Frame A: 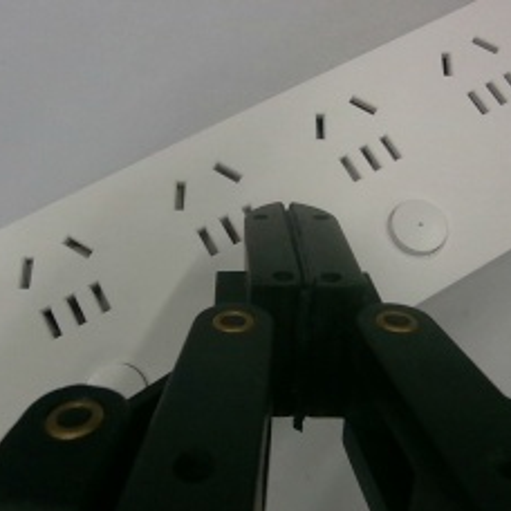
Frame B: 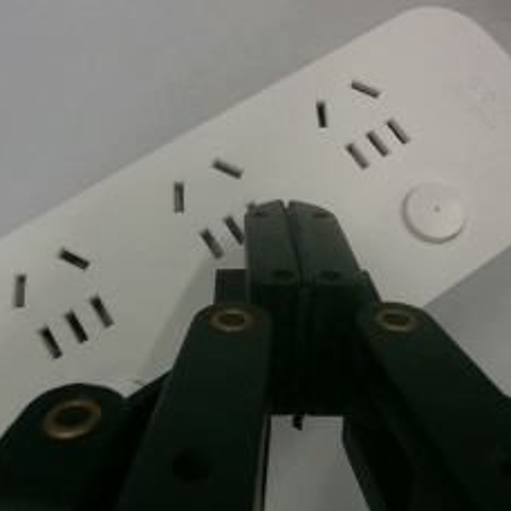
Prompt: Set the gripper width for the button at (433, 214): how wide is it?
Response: ~1.5 centimetres

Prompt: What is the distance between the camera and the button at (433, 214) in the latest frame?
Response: ~11.5 centimetres

